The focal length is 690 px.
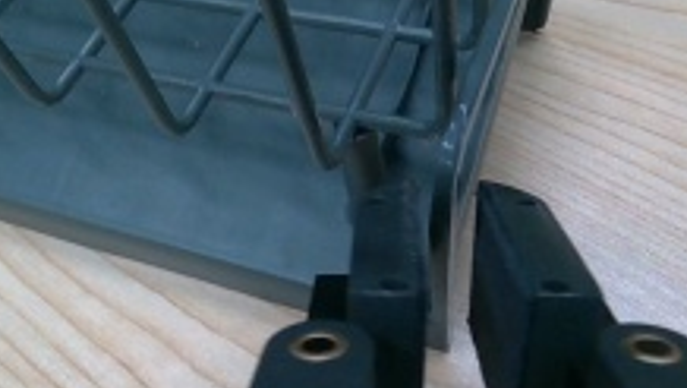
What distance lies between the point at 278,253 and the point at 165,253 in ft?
0.09

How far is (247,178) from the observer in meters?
0.14

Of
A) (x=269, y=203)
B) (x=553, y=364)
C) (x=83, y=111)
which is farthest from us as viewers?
(x=83, y=111)

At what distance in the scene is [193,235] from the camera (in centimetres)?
13.6

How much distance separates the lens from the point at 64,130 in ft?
0.54

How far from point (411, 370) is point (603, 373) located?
0.02 m

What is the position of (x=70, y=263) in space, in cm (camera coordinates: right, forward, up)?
(-6.2, 16.0, -1.6)

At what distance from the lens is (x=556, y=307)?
0.237 feet

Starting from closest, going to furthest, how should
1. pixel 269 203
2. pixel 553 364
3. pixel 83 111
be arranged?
pixel 553 364 < pixel 269 203 < pixel 83 111

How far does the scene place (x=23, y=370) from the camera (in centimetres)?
14.7

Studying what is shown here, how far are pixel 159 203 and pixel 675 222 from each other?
10.9 centimetres

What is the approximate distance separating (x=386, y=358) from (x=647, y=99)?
119 millimetres

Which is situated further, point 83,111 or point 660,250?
point 83,111

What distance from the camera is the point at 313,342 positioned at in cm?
7.1

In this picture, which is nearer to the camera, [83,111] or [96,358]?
[96,358]

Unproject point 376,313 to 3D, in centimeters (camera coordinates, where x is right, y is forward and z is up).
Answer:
(0.4, 7.4, -1.3)

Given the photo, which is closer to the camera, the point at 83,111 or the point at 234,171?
the point at 234,171

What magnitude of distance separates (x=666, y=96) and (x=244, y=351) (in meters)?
0.12

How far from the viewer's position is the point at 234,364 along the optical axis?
5.54 inches

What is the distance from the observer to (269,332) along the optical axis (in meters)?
0.14

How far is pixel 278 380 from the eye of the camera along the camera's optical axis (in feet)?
0.21

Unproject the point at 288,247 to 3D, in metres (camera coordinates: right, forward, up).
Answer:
(-0.010, 0.132, -0.010)

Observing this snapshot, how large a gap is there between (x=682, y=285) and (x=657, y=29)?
0.07 metres
